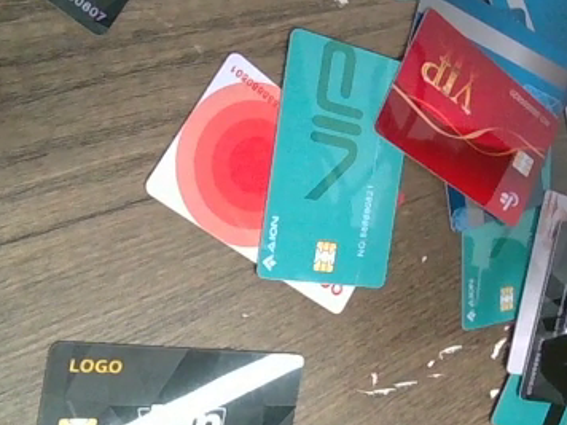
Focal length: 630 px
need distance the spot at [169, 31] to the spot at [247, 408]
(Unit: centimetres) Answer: 12.7
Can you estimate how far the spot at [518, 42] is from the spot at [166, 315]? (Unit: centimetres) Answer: 18.3
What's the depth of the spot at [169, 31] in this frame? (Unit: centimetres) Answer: 19.7
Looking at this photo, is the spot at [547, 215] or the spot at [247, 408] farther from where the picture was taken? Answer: spot at [547, 215]
